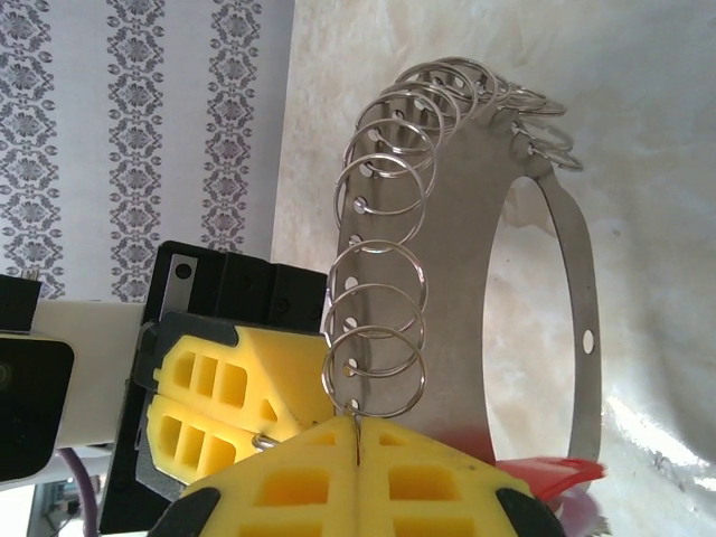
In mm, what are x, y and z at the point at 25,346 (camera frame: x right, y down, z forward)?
(-99, 22, 129)

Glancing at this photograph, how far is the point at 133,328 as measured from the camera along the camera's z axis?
0.17m

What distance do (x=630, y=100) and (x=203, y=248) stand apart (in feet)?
0.60

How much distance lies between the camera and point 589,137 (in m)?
0.20

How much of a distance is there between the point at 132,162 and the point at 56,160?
0.318 feet

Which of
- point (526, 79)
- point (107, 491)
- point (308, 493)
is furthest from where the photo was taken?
point (526, 79)

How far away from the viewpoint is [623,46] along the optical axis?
182 millimetres

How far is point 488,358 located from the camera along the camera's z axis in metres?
0.26

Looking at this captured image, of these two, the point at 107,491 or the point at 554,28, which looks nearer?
the point at 107,491

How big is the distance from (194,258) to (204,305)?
0.061 feet

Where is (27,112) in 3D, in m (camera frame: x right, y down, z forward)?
(-0.445, -0.216, 0.585)

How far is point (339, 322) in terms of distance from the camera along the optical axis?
0.11m

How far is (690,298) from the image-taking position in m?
0.16

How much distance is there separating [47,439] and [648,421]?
214 millimetres

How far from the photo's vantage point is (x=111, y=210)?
2.179 ft

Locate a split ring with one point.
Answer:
(375, 370)

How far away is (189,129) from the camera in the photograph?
2.201 feet

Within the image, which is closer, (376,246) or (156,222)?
(376,246)
